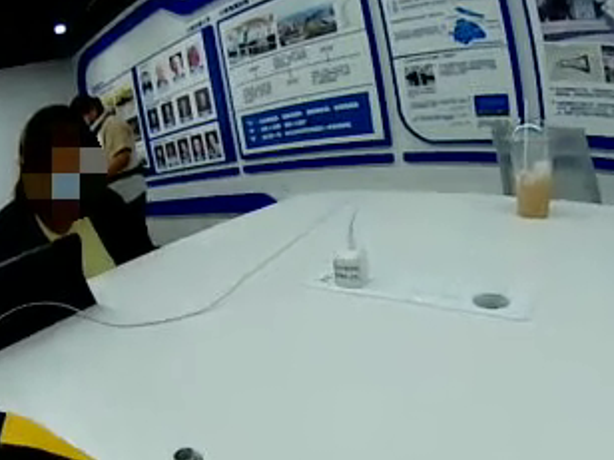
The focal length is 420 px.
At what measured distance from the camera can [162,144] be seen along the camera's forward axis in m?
3.581

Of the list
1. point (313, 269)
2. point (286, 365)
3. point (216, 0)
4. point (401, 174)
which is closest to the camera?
point (286, 365)

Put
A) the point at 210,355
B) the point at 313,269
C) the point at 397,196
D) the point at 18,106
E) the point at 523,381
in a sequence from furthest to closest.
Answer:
1. the point at 18,106
2. the point at 397,196
3. the point at 313,269
4. the point at 210,355
5. the point at 523,381

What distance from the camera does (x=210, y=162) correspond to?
128.55 inches

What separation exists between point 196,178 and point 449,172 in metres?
2.114

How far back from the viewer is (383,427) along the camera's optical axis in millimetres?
254

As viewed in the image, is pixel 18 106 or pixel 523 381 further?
pixel 18 106

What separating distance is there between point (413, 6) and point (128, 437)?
2.274 m

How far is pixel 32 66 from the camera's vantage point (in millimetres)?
3901

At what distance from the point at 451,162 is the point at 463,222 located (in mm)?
1523

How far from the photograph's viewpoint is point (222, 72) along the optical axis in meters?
2.890

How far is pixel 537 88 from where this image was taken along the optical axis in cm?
172.1

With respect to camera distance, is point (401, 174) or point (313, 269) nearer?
point (313, 269)

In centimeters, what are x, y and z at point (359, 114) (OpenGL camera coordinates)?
(30.7, 67.9, -236.9)

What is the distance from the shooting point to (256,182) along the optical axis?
9.985 feet

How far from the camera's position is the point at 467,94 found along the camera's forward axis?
1956mm

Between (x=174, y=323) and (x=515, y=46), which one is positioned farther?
(x=515, y=46)

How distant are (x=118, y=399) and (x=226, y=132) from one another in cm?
290.3

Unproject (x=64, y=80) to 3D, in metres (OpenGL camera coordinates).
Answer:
(-2.829, 1.931, -4.226)

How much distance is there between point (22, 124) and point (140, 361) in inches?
190.30

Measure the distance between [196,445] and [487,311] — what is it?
11.80 inches

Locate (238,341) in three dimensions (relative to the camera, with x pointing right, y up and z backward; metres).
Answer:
(-0.069, -0.112, -0.407)

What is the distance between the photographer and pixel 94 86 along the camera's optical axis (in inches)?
158.56
